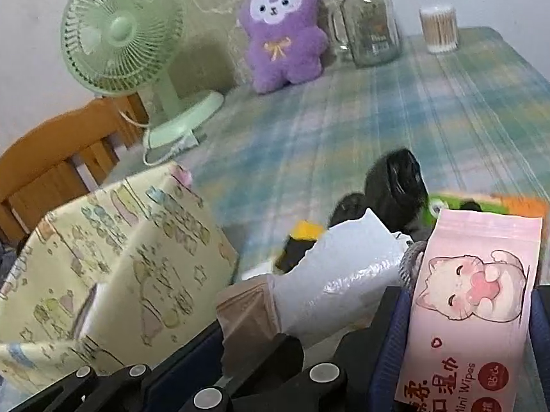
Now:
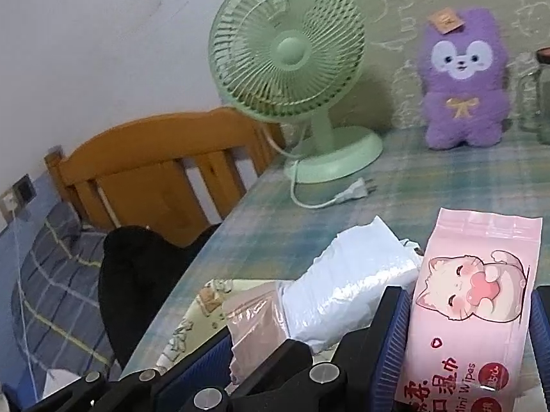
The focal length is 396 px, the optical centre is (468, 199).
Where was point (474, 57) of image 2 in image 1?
[284, 1]
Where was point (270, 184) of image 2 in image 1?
[131, 155]
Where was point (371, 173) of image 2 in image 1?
[206, 125]
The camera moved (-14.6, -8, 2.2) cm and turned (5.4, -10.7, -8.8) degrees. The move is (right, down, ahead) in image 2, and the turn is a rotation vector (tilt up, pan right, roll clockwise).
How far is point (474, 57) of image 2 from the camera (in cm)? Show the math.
Match in image 1: (284, 1)
Lens distortion: too large to triangulate
Depth: about 56.3 cm
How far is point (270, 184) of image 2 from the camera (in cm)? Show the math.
Match in image 1: (131, 155)
Lens distortion: too large to triangulate
Depth: about 58.0 cm
